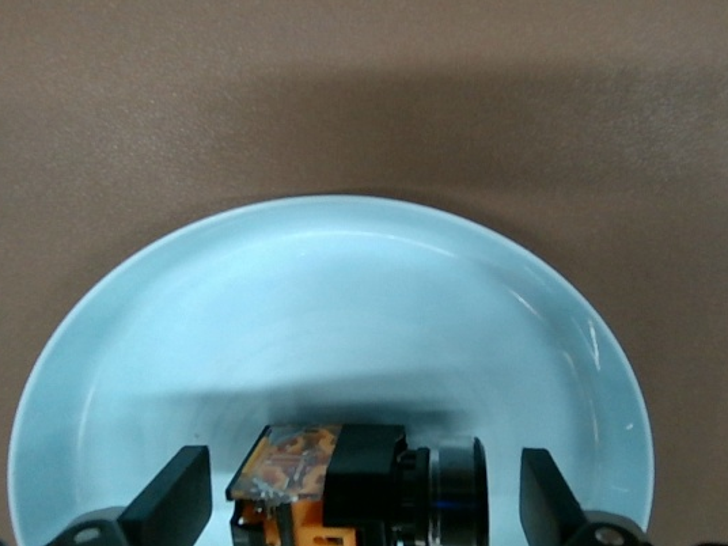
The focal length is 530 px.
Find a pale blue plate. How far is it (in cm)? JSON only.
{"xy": [307, 308], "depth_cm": 15.0}
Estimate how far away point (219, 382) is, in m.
0.157
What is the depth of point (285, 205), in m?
0.132
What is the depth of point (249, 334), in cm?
15.3
